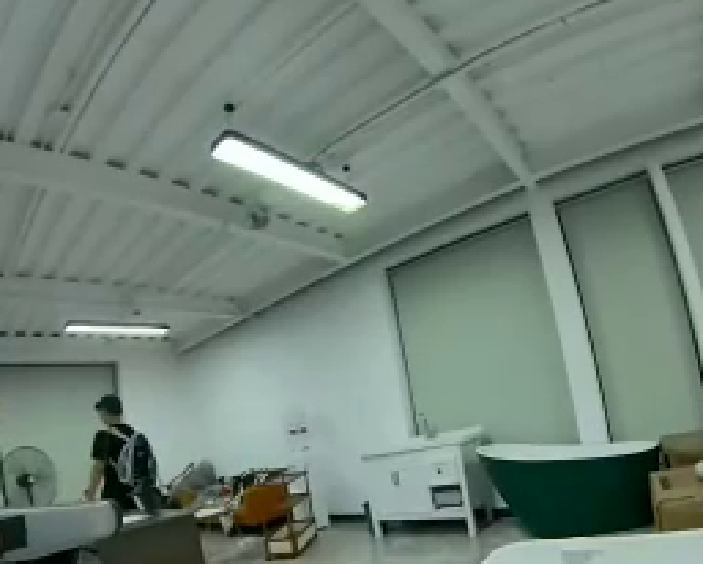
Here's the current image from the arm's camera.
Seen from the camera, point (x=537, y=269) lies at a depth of 11.1 feet.
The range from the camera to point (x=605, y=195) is 10.3 feet.
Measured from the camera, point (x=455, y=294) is 12.6 feet away.
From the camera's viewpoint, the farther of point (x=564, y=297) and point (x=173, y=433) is point (x=173, y=433).
